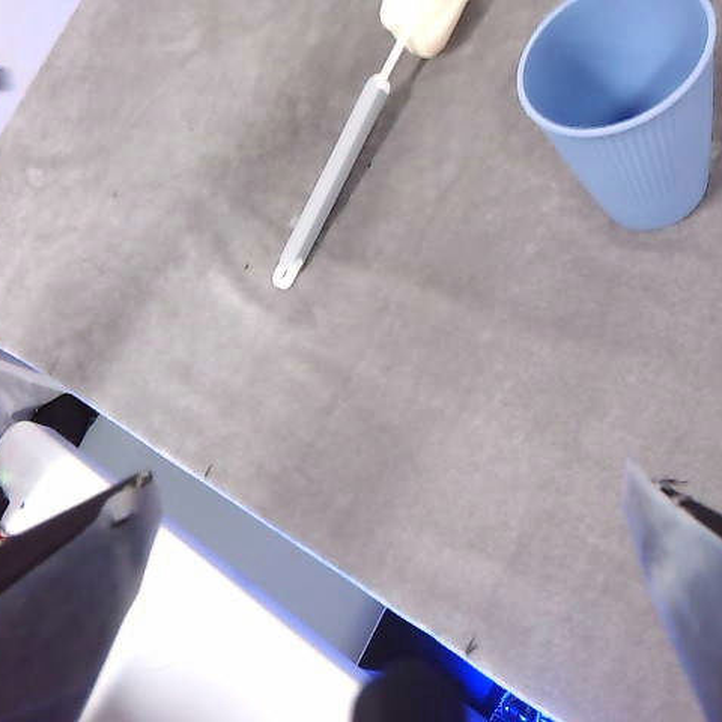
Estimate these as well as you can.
the ribbed blue cup at (615,74) forward distance from tips along the tool axis = 27.2 cm.
forward reach from the jaw tips to the brush handle at (367,106) = 41.3 cm.
up-down alignment to the brush handle at (367,106), tool frame = 6.5 cm up.
in-plane offset from the gripper axis to the ribbed blue cup at (615,74) = 11.0 cm right, then 8.2 cm up.
required lateral move for the brush handle at (367,106) = Left.
